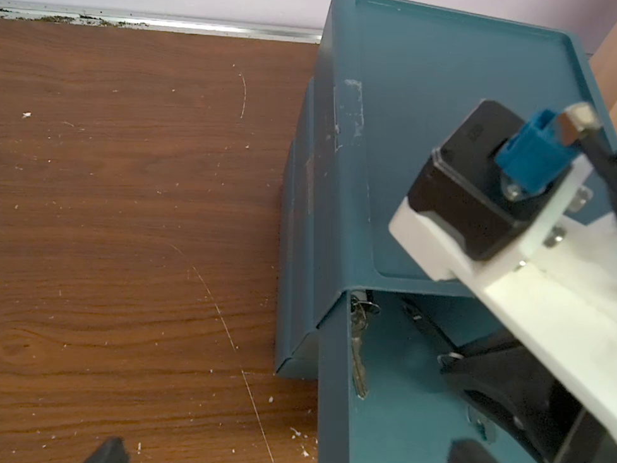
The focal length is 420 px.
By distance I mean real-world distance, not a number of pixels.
Prompt: how far apart the point at (183, 267) and the point at (528, 56)
Response: 33 cm.

Prompt: how far apart the point at (64, 246) and the point at (422, 239)
Response: 37 cm.

Prompt: how far apart the point at (269, 239) and the point at (144, 54)
Response: 28 cm.

Prompt: Between the point at (183, 267) and the point at (528, 56), which is nearer the lens?
Response: The point at (528, 56).

Prompt: Please verify whether the lens is less than 25 cm from the point at (144, 54).
Response: No.

Prompt: Give me the range from the camera to the point at (422, 239).
Response: 14 cm.

